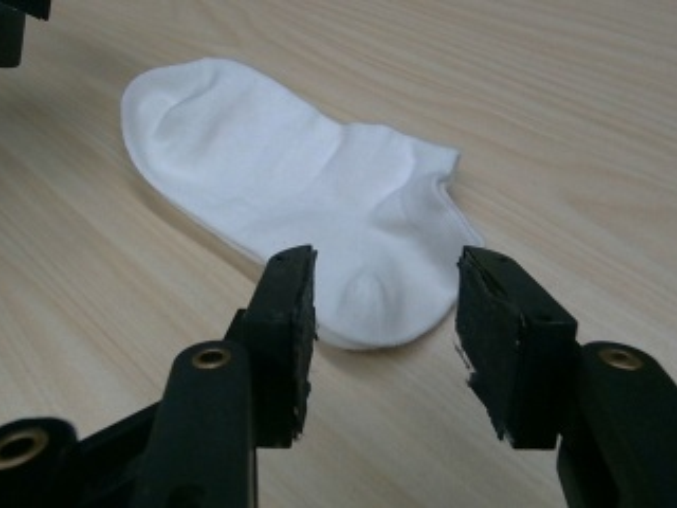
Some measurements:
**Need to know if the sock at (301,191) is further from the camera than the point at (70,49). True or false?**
false

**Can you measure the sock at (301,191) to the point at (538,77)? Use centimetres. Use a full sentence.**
As the crow flies, the sock at (301,191) to the point at (538,77) is 14.2 cm.

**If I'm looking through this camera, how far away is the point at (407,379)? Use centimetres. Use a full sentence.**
The point at (407,379) sits 16.1 cm from the camera.

